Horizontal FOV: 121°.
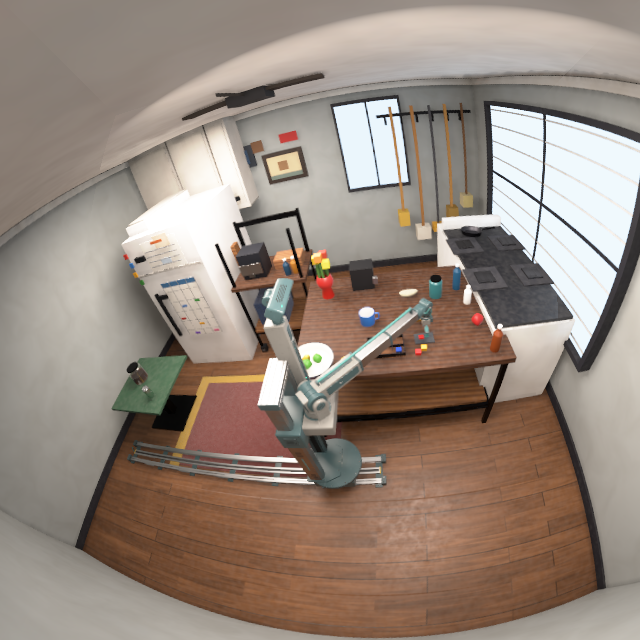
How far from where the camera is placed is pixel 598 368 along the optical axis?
1530 mm

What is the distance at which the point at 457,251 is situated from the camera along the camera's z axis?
266.5cm

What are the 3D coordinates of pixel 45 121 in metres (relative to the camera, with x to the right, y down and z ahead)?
(-0.581, -0.420, 0.348)

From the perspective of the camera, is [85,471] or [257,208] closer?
[85,471]

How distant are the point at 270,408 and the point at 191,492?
1.835 metres

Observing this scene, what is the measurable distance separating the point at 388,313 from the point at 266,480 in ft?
5.795

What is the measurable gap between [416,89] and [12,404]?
217.49 inches

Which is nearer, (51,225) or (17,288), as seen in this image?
(17,288)

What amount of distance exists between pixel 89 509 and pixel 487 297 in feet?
14.635

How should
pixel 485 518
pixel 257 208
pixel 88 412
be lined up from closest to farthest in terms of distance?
pixel 485 518 < pixel 88 412 < pixel 257 208

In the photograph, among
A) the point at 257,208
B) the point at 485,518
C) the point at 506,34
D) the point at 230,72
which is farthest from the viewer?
the point at 257,208

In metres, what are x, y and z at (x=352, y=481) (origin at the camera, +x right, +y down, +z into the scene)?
(0.246, 1.220, 2.057)

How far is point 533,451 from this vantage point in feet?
6.459

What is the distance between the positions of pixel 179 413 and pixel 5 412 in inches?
78.67

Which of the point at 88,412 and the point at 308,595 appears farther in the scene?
the point at 88,412

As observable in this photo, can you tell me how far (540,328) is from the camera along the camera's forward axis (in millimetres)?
1822

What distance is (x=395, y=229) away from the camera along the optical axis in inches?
165.20

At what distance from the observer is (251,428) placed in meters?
2.856

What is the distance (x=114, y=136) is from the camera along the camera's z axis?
3.307 ft

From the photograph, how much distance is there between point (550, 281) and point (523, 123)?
1.450 metres

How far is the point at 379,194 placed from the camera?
3.874 metres

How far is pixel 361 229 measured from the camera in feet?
13.967

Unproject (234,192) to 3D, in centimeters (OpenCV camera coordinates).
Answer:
(-110.3, -164.5, 356.5)
